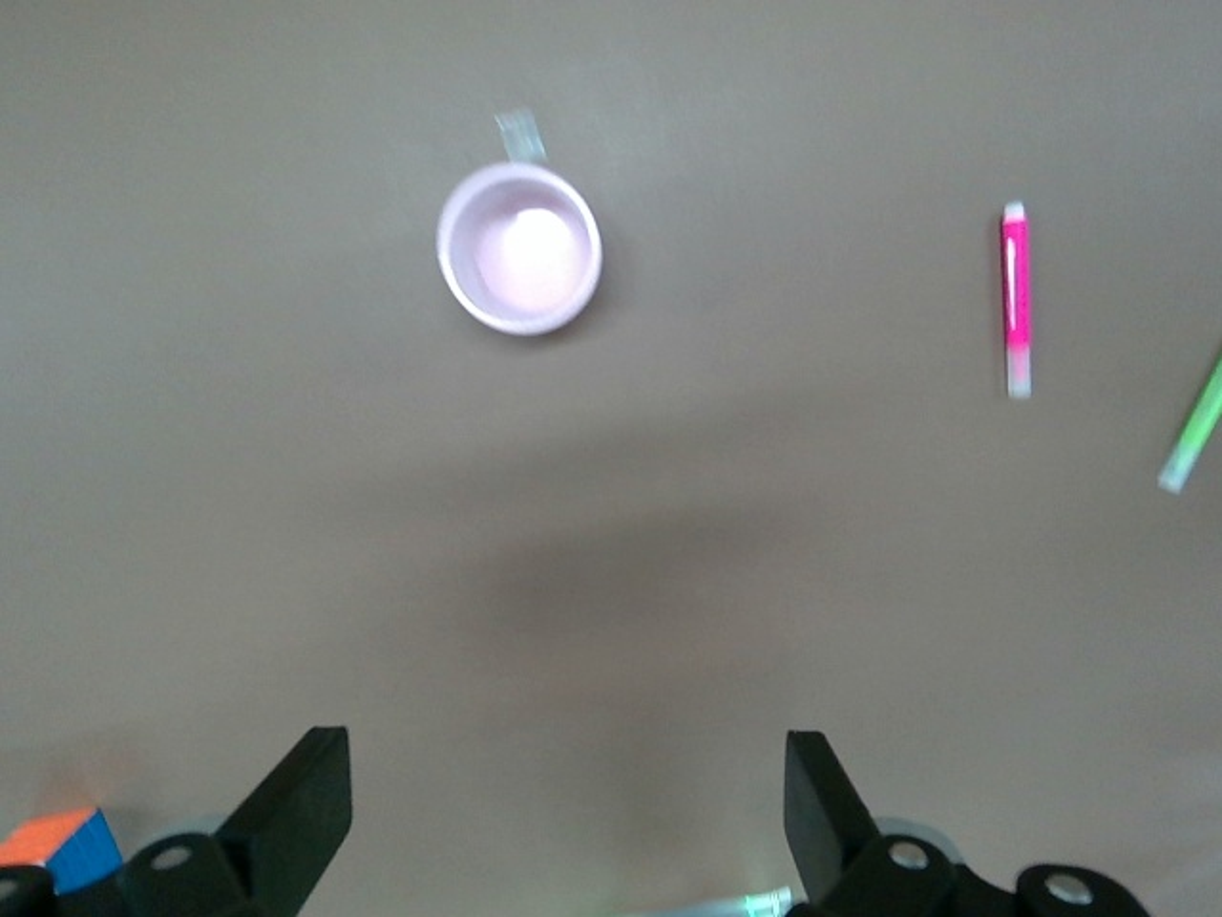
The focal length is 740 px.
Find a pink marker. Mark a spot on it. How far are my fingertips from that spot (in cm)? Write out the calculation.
Where the fingertips would meet: pixel (570, 746), depth ≈ 16.4 cm
Pink marker: pixel (1016, 298), depth ≈ 52.2 cm
Forward = object depth - fingertip depth = 52.2 - 16.4 = 35.8 cm
Right of the fingertips ≈ 29.4 cm
Down from the fingertips ≈ -18.1 cm
Total distance = √(forward² + right² + down²) = √(35.8² + 29.4² + (-18.1)²) = 49.7 cm
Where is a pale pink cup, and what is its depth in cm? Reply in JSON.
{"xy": [520, 247], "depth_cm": 49.8}
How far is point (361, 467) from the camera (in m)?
0.536
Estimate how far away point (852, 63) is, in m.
0.482
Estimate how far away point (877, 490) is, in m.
0.557
